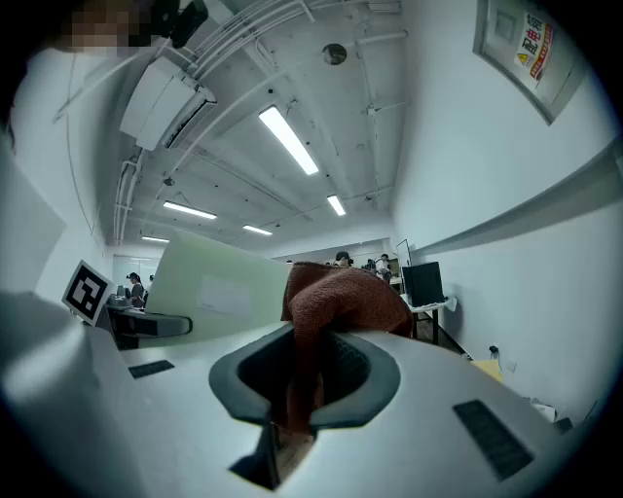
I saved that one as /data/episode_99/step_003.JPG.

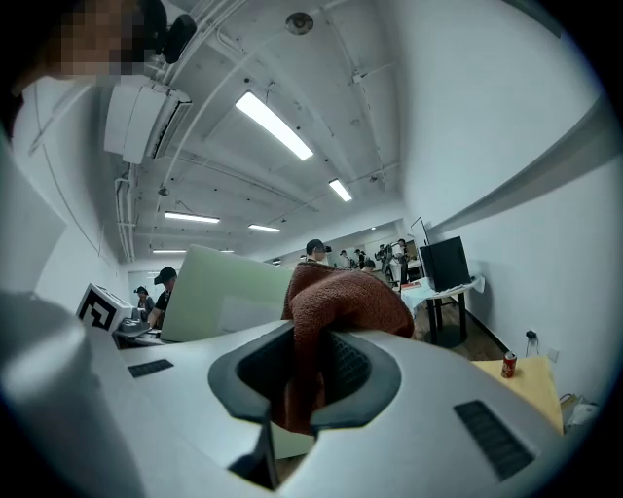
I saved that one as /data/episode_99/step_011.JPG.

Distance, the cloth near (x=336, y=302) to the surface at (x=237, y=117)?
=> Estimated: 2.57 m.
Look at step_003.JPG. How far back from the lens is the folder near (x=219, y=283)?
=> Depth: 0.23 m.
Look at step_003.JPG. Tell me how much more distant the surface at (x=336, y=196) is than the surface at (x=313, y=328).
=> Depth difference is 2.90 m.
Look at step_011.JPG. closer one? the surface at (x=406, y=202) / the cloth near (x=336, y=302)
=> The cloth near (x=336, y=302) is closest.
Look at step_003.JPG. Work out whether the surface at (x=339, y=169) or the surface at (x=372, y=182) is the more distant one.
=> It's the surface at (x=372, y=182).
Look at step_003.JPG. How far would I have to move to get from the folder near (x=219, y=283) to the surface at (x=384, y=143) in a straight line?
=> Roughly 2.96 m in a straight line.
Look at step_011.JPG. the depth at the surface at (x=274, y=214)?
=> Its depth is about 4.88 m.
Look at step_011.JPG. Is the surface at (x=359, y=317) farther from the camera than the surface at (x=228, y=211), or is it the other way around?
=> I think the surface at (x=228, y=211).
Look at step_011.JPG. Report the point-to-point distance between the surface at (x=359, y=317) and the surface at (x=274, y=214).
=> It comes to 5.07 m.
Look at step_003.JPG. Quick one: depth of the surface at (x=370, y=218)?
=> 4.69 m or so.
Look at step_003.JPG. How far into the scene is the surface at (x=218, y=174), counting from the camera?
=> Roughly 2.79 m.
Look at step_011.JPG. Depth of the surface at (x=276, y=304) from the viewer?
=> It's about 0.23 m away.
